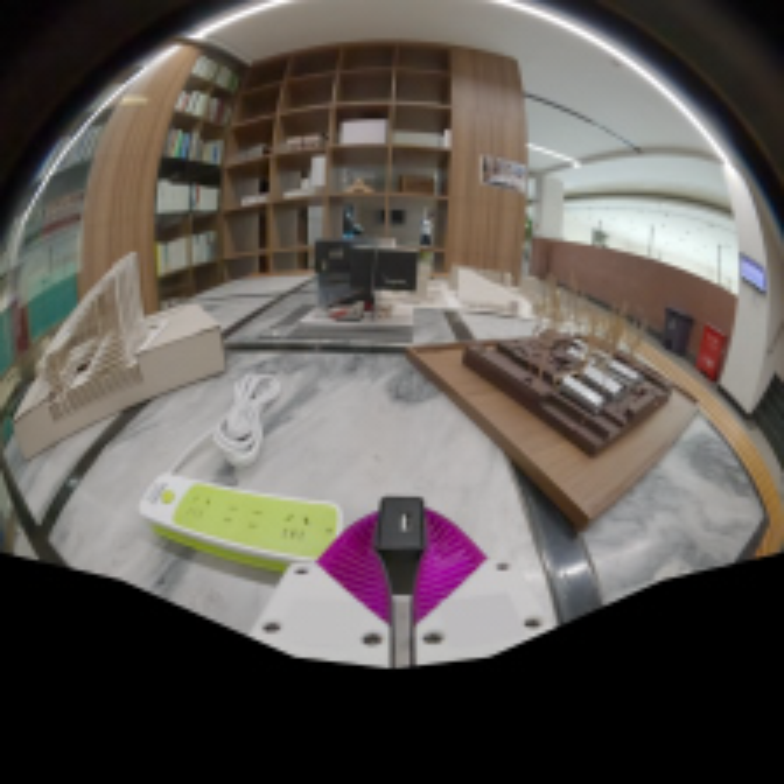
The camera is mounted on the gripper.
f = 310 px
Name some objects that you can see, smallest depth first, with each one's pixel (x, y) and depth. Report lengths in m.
1. green white power strip: [260, 530]; 0.203 m
2. wooden board: [579, 484]; 0.280 m
3. brown architectural model: [579, 372]; 0.445 m
4. white architectural model: [474, 288]; 1.074 m

